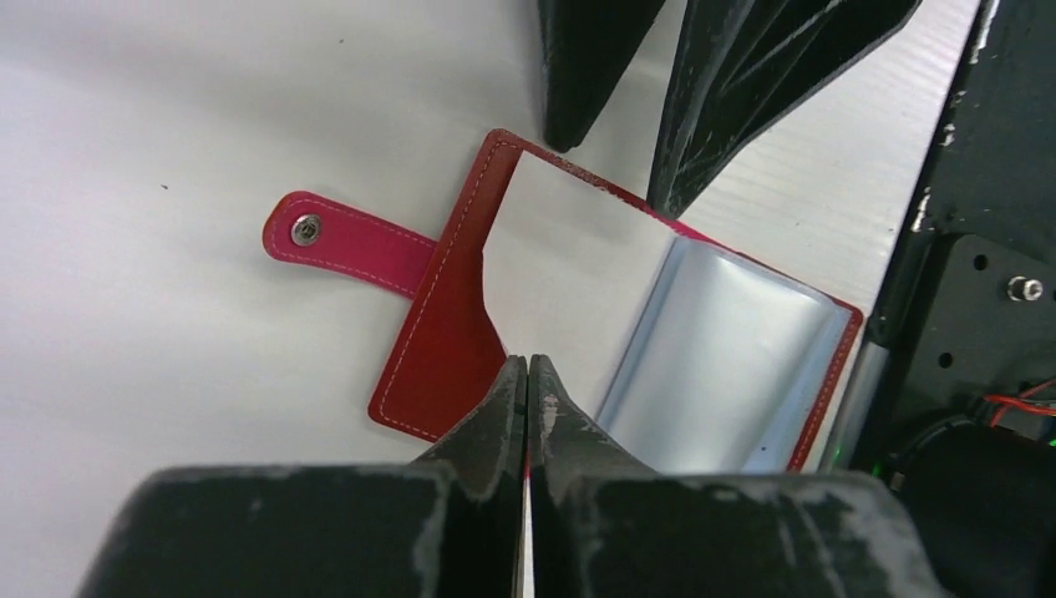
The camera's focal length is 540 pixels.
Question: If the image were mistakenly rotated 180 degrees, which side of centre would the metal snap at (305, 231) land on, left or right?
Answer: right

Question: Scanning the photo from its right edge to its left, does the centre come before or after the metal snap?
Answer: before

